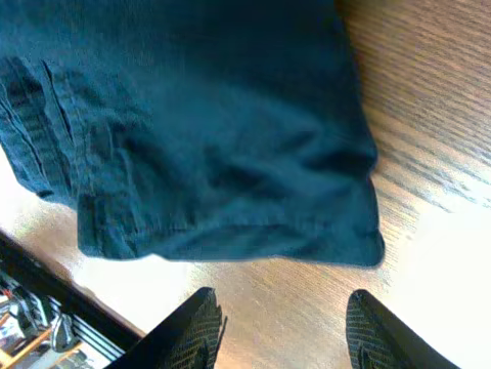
You point straight at the navy garment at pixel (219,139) after moving 1.2 in to the left and 0.9 in up.
From where the picture was taken, the navy garment is about 6.5 in away.
